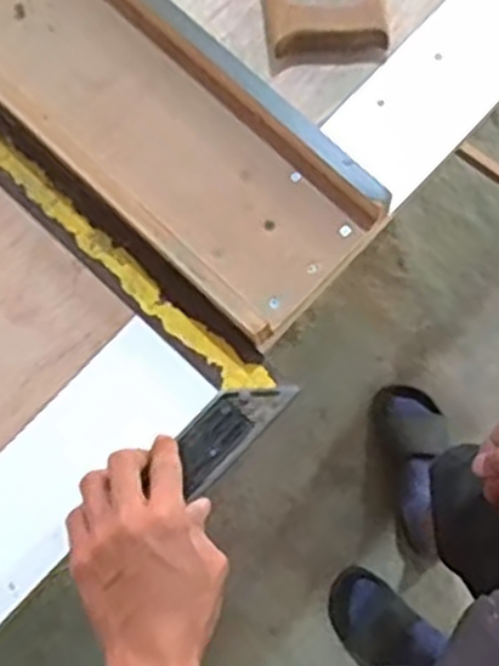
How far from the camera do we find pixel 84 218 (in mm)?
663

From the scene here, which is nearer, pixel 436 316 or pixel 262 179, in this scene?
pixel 262 179

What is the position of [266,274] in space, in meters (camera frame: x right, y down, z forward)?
(0.013, -0.041, 0.629)

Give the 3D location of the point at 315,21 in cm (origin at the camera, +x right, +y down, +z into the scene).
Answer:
(4.9, -23.1, 66.1)

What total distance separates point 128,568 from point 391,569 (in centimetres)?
91.9

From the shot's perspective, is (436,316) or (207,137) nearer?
(207,137)

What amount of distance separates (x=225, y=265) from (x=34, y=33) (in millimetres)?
232

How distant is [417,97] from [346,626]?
931 millimetres

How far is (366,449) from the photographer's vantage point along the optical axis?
140.1cm

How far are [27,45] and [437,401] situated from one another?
0.916 metres

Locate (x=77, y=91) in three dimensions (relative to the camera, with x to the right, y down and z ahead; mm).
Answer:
(-126, -178, 668)

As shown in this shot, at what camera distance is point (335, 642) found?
1359 mm

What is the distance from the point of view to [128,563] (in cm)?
52.8

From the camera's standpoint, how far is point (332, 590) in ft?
4.508

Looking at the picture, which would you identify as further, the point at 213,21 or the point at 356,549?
the point at 356,549

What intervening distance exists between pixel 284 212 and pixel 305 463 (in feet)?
2.765

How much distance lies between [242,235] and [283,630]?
0.909 metres

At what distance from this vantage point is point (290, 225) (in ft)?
2.101

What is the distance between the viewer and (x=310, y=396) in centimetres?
144.5

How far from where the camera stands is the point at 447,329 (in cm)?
146.5

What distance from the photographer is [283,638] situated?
1369 mm
